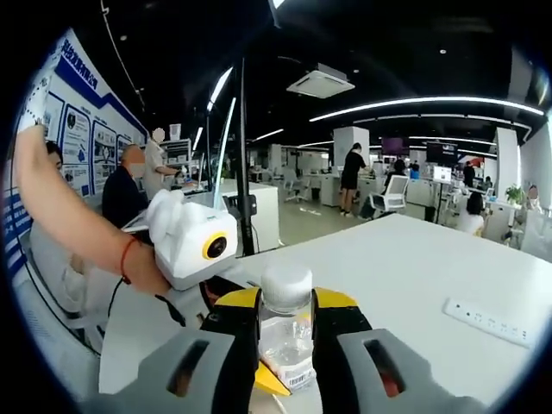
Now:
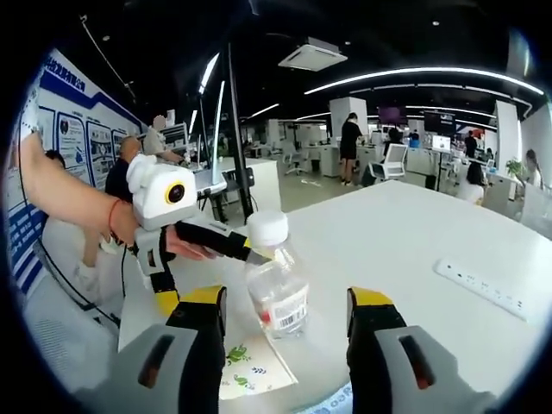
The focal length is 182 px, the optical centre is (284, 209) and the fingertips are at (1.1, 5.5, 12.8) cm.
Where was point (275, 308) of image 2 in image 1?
[286, 370]
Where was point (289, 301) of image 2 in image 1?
[303, 364]
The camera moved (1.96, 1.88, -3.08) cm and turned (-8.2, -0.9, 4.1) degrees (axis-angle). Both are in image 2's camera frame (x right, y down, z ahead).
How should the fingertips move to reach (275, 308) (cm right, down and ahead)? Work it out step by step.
Same point in image 1: (286, 370)
Lens distortion: too large to triangulate
Estimated depth ≈ 14.3 cm
Right of the camera ≈ -0.8 cm
Down from the camera ≈ 8.7 cm
Offset = (right, down, depth) - fingertips = (-0.8, 8.7, 14.3) - (1.1, 5.5, 12.8) = (-1.9, 3.2, 1.5) cm
Between the fingers? no
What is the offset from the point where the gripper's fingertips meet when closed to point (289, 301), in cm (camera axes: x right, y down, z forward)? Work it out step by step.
Same point in image 1: (303, 364)
Lens distortion: too large to triangulate
Estimated depth ≈ 14.5 cm
Right of the camera ≈ 0.4 cm
Down from the camera ≈ 8.0 cm
Offset = (right, down, depth) - fingertips = (0.4, 8.0, 14.5) - (1.1, 5.5, 12.8) = (-0.7, 2.5, 1.7) cm
Between the fingers? no
